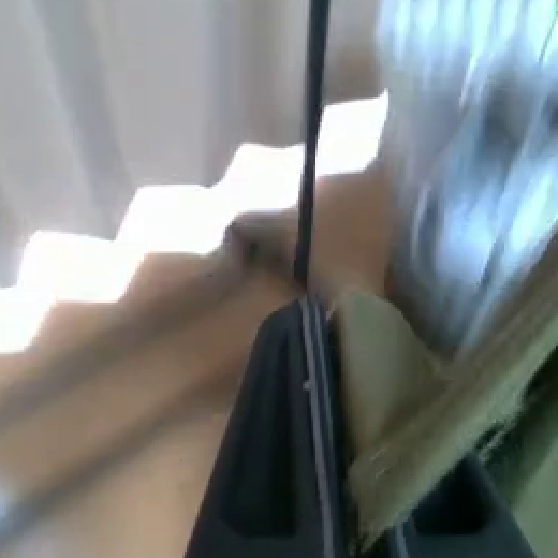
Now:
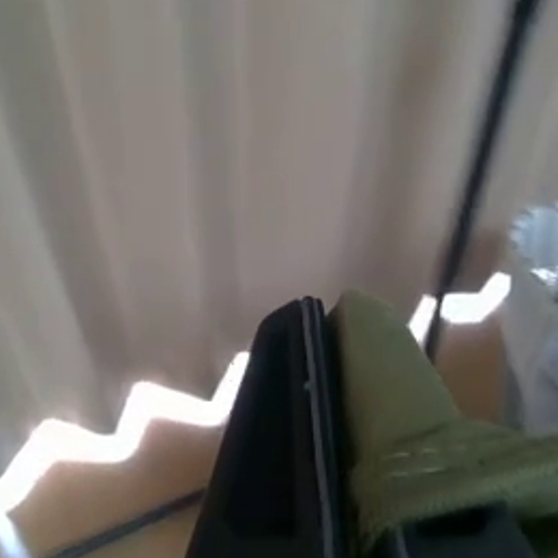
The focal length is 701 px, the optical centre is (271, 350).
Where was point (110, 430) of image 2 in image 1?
[7, 292]
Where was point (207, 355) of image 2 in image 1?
[93, 197]
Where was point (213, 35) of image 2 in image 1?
out of view
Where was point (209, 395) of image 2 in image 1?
[105, 245]
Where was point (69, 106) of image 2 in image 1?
out of view
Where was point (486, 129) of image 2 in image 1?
out of view
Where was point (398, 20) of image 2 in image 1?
out of view
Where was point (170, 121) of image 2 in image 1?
out of view
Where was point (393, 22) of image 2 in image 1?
out of view
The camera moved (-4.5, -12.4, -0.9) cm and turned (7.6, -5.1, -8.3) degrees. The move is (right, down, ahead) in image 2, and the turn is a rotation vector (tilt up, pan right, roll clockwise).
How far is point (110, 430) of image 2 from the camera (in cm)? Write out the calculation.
Match in image 1: (7, 292)
Lens distortion: small
With the camera's turn undone = (7, 292) rotated by (-7.6, 5.1, 8.3) degrees = (81, 353)
Shift in y = 353 − 430 = -77 px
Pixels from centre = 353 − 350 = 3 px
Depth = (focal length × move down − pixels from centre × move ahead) / shift = (701 × (-12.4) − 3 × (-0.9)) / (-77) = (-8692.4 − (-2.7)) / (-77) = -8689.7 / (-77) = 112.9 cm
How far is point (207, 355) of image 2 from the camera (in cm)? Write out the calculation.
Match in image 1: (93, 197)
Lens distortion: small
With the camera's turn undone = (93, 197) rotated by (-7.6, 5.1, 8.3) degrees = (177, 275)
Shift in y = 275 − 355 = -80 px
Pixels from centre = 275 − 350 = -75 px
Depth = (focal length × move down − pixels from centre × move ahead) / shift = (701 × (-12.4) − (-75) × (-0.9)) / (-80) = (-8692.4 − 67.5) / (-80) = -8759.9 / (-80) = 109.5 cm
